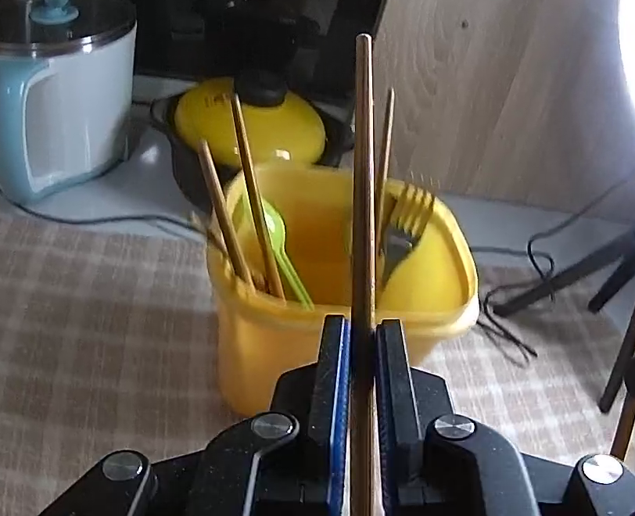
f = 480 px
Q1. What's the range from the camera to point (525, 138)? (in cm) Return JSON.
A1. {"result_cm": 53.9}

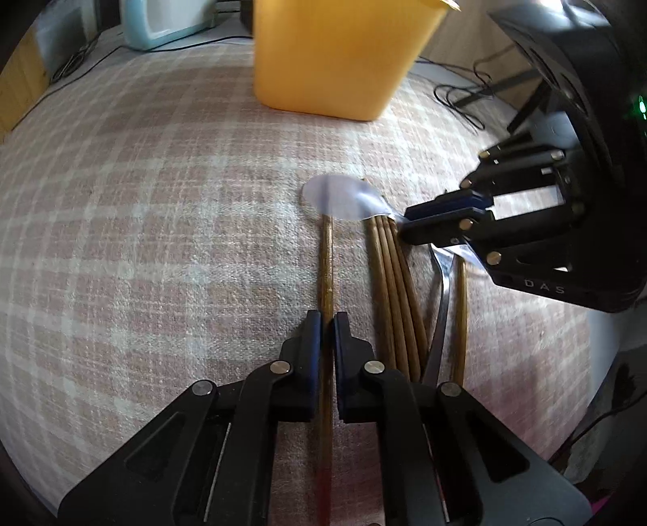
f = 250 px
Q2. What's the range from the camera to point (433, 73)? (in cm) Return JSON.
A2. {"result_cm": 31.6}

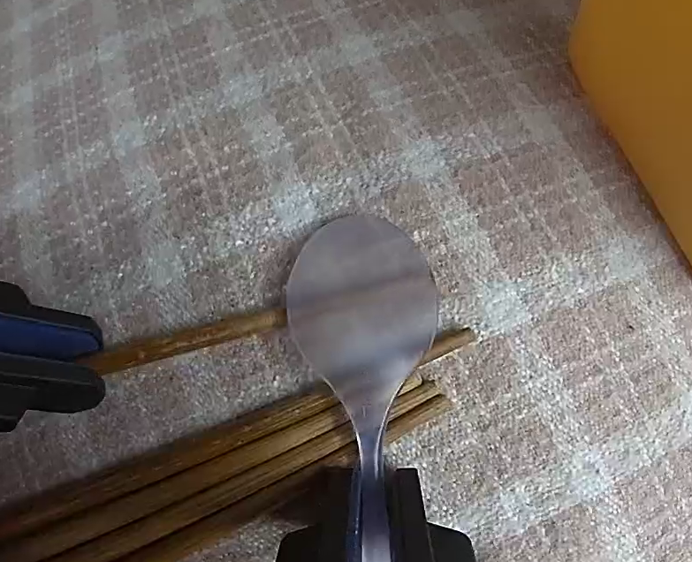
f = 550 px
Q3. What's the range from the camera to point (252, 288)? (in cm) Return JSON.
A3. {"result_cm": 12.9}

